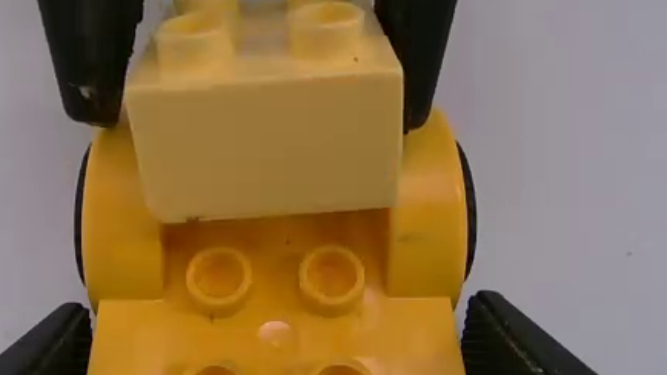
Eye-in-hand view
**To pick up the pale yellow studded block located at (269, 132), how wide is it across, in centimetres?**
3.4 cm

**The pale yellow studded block located at (269, 132) is how far from the camera, in centimetres?**
7.5 cm

